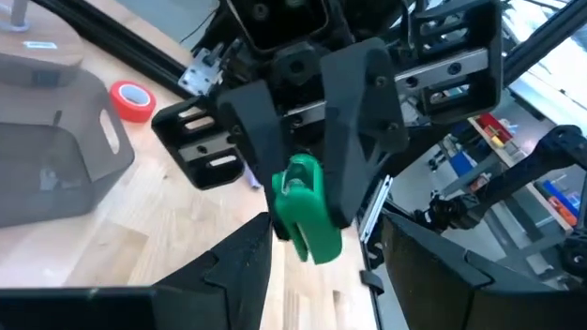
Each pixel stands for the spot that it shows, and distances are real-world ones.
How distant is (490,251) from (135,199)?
3.855m

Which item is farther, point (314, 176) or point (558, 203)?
point (558, 203)

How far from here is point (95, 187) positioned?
28.4 centimetres

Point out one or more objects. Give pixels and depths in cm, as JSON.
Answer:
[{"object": "small green stapler", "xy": [304, 208], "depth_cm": 9.3}]

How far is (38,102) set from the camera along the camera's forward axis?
0.335 metres

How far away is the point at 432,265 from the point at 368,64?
0.304 ft

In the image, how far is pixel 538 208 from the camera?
3.242 metres

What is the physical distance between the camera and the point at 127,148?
11.84 inches

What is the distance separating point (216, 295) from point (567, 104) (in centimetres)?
508.7

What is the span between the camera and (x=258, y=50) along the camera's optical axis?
0.168 metres

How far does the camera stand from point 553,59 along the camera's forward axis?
389.4 cm

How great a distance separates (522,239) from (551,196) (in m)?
0.575

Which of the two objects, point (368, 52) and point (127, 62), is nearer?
point (368, 52)

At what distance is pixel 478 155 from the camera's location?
3.830 m

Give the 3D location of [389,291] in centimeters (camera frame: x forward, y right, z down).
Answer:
(56.8, 18.2, 23.9)

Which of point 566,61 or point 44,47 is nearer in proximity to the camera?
point 44,47

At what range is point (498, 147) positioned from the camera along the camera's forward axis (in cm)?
352.9

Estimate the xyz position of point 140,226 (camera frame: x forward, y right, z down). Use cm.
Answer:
(34.1, -17.2, 6.9)
